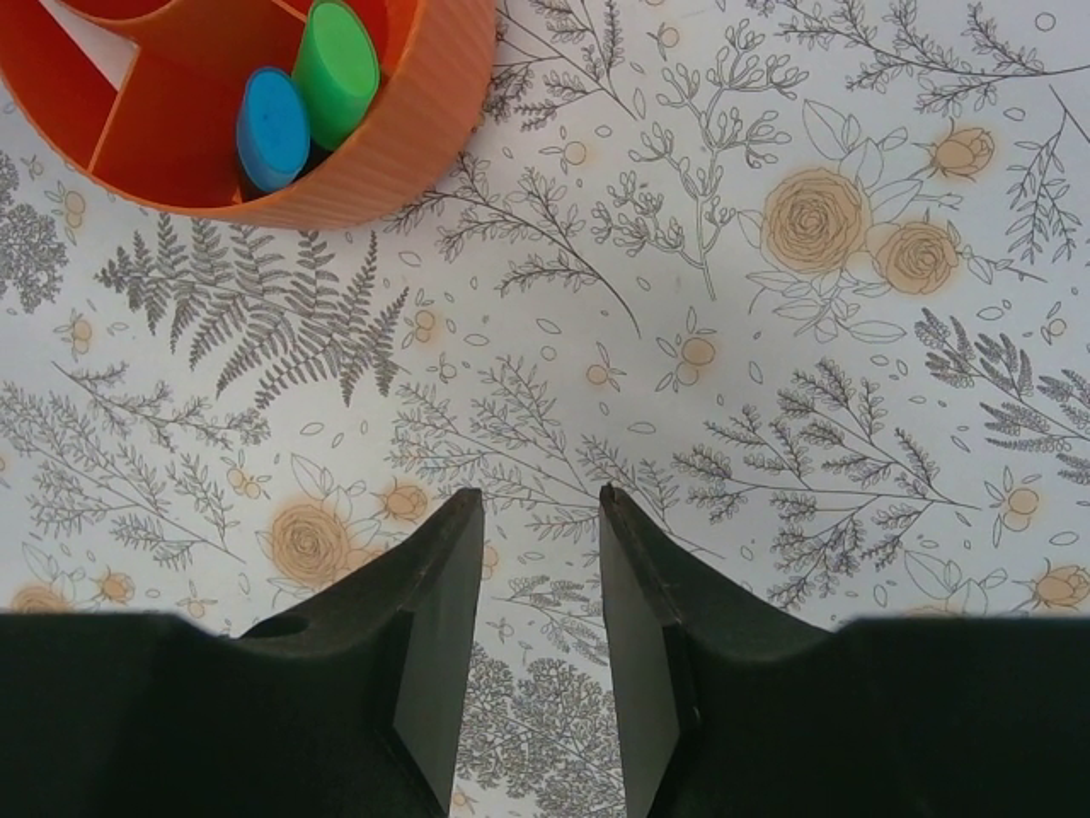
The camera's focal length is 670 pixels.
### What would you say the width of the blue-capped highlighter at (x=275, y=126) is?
0.7 in

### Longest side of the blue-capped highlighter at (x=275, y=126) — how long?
1.3 in

